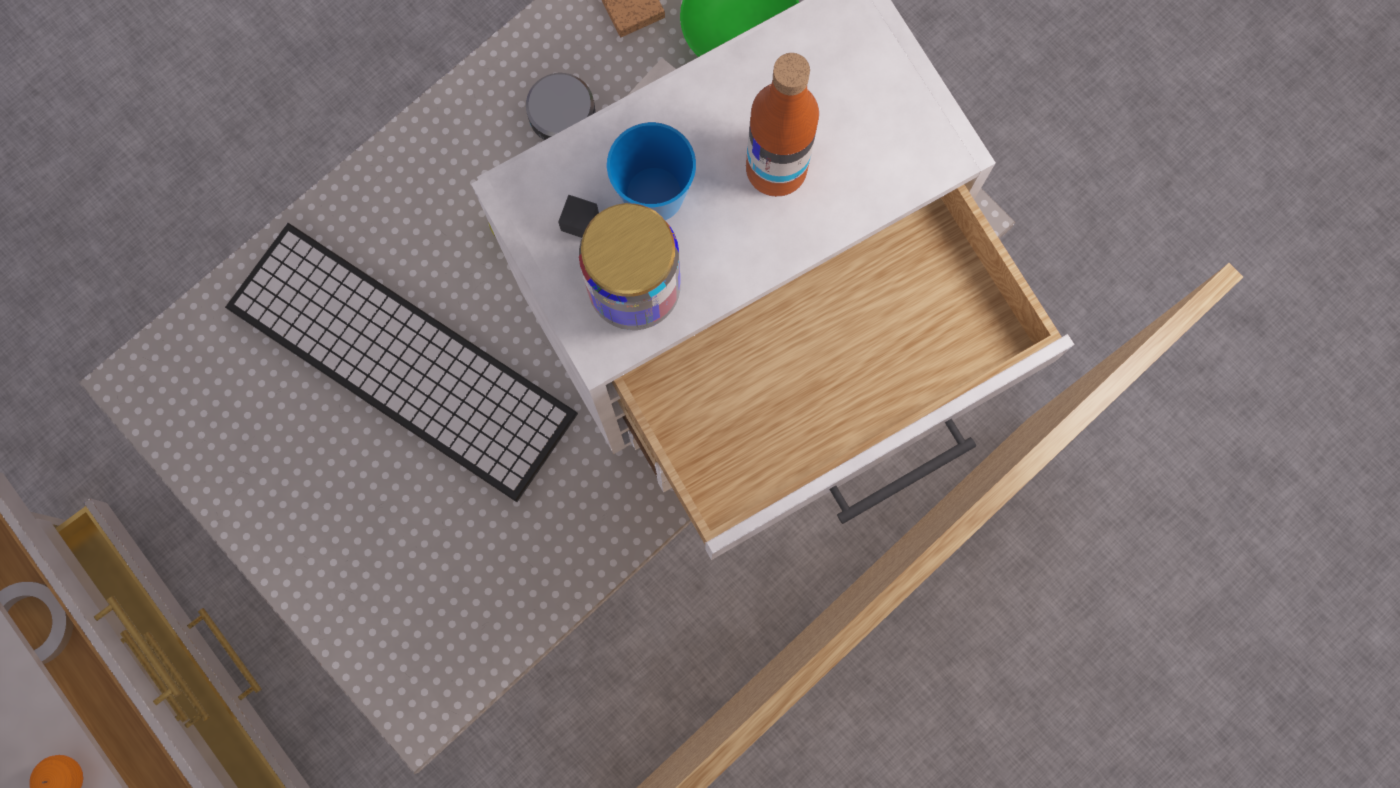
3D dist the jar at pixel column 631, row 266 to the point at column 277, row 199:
1.39m
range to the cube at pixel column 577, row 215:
1.37m
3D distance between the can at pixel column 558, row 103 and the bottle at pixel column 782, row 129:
0.63m
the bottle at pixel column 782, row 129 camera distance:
1.25m
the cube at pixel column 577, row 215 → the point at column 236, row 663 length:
1.23m
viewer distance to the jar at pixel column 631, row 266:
1.25m
